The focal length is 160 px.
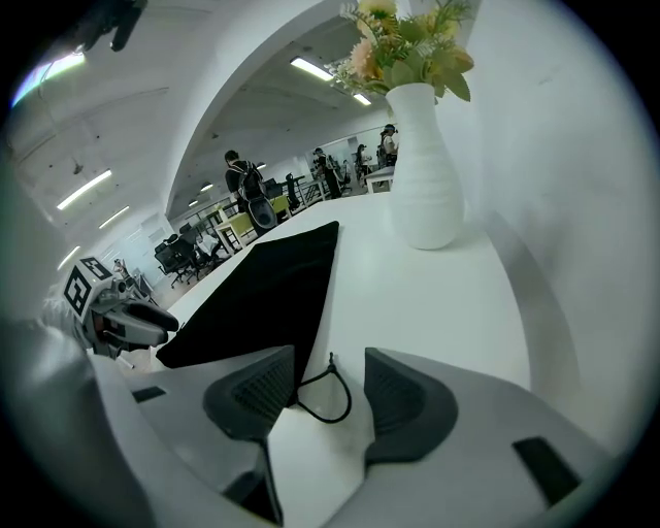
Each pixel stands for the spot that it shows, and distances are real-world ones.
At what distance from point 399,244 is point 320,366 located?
19.6 cm

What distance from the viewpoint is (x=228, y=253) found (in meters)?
2.774

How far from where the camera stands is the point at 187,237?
232.6 cm

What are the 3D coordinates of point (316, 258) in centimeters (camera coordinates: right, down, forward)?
(-2.3, -1.8, 25.3)

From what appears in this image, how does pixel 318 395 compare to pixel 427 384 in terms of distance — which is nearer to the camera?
pixel 427 384

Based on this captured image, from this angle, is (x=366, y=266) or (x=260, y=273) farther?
(x=260, y=273)

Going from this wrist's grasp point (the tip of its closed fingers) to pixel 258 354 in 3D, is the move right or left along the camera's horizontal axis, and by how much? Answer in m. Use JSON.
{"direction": "left", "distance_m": 0.038}

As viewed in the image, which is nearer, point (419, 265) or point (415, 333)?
point (415, 333)

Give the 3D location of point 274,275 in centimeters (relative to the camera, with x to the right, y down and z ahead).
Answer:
(-9.0, 1.0, 24.4)

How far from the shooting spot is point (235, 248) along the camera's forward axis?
2.853 m

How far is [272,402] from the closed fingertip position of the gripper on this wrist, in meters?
0.052

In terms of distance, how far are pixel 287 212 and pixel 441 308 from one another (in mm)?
3019

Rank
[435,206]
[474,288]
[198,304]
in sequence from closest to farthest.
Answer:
1. [474,288]
2. [435,206]
3. [198,304]

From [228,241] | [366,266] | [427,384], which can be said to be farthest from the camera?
[228,241]

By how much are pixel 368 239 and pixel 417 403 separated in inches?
9.64

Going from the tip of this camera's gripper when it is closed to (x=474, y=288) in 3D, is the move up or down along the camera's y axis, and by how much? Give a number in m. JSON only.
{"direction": "up", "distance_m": 0.034}

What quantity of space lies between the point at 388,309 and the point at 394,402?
0.083 m

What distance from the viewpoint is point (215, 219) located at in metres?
2.601

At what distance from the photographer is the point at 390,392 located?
73mm

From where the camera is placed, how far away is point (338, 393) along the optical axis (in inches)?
3.69

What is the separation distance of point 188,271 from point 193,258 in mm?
1042

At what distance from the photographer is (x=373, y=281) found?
0.589 ft

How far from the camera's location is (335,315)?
0.156 meters

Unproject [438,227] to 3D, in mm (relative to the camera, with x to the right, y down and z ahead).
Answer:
(130, -50, 161)

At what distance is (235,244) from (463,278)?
351.7 centimetres

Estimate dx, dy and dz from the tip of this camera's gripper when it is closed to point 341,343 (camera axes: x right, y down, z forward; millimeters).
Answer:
(17, 12, 21)

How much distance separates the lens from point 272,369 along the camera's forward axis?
0.081 metres
